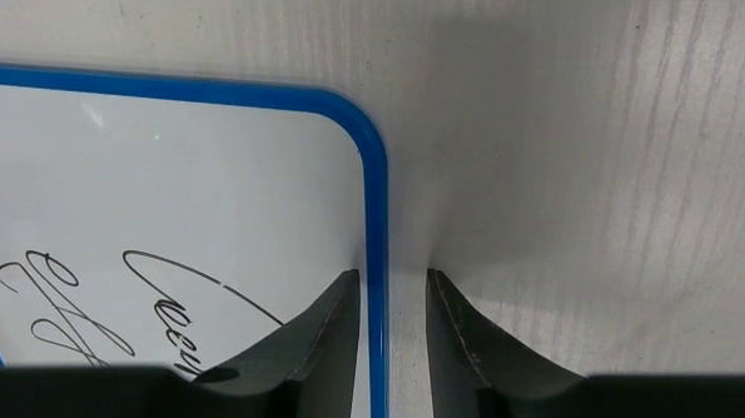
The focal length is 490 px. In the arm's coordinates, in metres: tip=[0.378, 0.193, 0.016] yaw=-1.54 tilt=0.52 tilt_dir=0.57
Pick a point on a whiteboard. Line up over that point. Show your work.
Whiteboard: at (182, 183)
Where the gripper would land: (396, 273)
Gap right in the picture ≈ -0.074 m
Gap up in the picture ≈ 0.023 m
Picture right, in the arm's axes = (cos(yaw), sin(yaw)) = (cos(-1.54), sin(-1.54)) = (0.031, -1.000)
Picture up, in the arm's axes = (-sin(yaw), cos(yaw)) = (1.000, 0.031)
Move = gap right × picture right + gap up × picture up = -0.074 × (0.031, -1.000) + 0.023 × (1.000, 0.031) = (0.021, 0.075) m
Goal = tip + move = (0.378, 0.193) + (0.021, 0.075) = (0.399, 0.268) m
Length of the move = √(0.021² + 0.075²) = 0.078 m
Lined up to begin with (within 0.02 m)? 0.078 ≥ 0.02, so no
